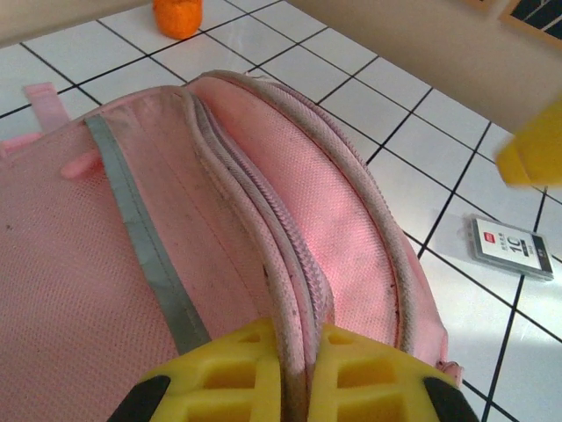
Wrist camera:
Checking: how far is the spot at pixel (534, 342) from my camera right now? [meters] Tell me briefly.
0.315 meters or so.
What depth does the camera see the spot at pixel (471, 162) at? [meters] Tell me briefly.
Roughly 0.451 meters.
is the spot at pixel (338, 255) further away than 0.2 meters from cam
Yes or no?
No
